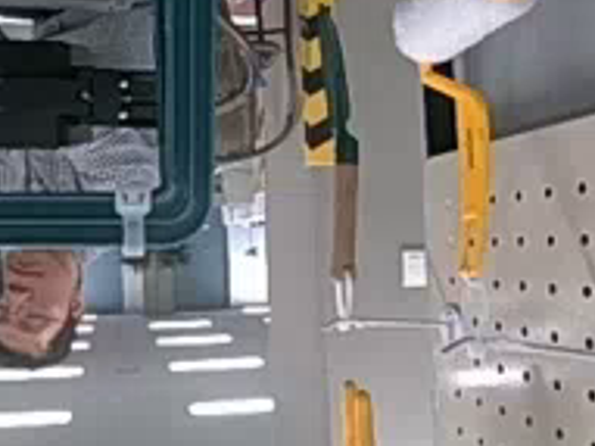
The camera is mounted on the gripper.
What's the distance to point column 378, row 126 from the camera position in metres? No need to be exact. 2.2
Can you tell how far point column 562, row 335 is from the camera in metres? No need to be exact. 0.4
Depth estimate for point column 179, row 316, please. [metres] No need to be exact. 5.1
